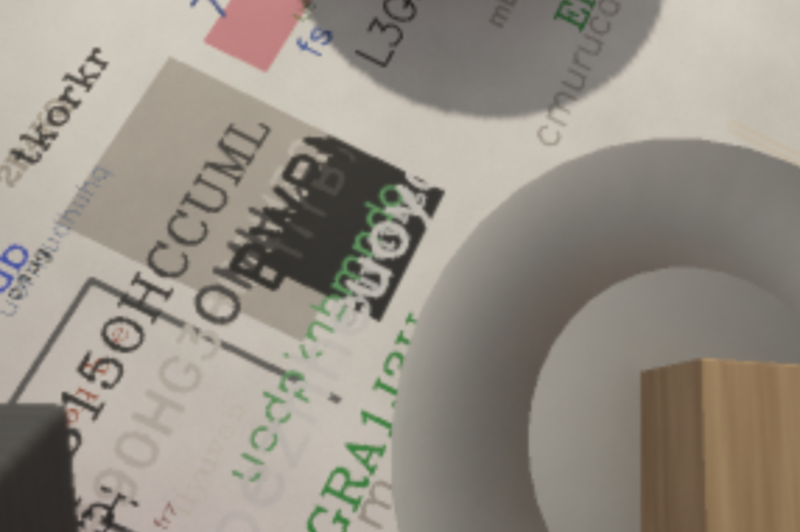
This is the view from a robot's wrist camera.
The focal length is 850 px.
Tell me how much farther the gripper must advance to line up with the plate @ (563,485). The plate @ (563,485): 134 mm.
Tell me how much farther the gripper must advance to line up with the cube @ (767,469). The cube @ (767,469): 99 mm.
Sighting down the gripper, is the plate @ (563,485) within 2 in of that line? No
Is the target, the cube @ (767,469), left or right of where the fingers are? The answer is right.
